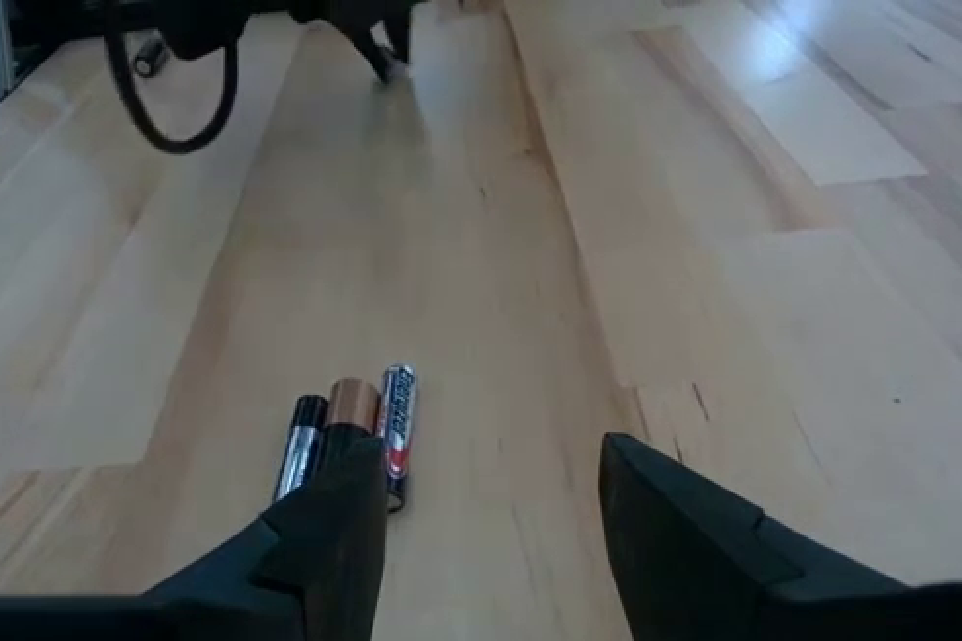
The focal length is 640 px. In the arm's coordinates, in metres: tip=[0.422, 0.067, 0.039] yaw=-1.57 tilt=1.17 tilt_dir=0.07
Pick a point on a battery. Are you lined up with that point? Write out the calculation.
Battery: at (397, 409)
Going straight down, the gripper lands at: (501, 593)
Gap right in the picture ~ -0.023 m
Gap up in the picture ~ 0.049 m
Picture right, in the arm's axes = (cos(yaw), sin(yaw)) = (cos(-1.57), sin(-1.57)) = (0.001, -1.000)
Picture up, in the arm's axes = (-sin(yaw), cos(yaw)) = (1.000, 0.001)
Move = gap right * picture right + gap up * picture up = -0.023 * (0.001, -1.000) + 0.049 * (1.000, 0.001) = (0.049, 0.023) m
Target = tip + move = (0.422, 0.067) + (0.049, 0.023) = (0.471, 0.090) m
Length of the move = sqrt(0.049**2 + 0.023**2) = 0.054 m
Lined up (within 0.02 m)? 0.054 >= 0.02, so no
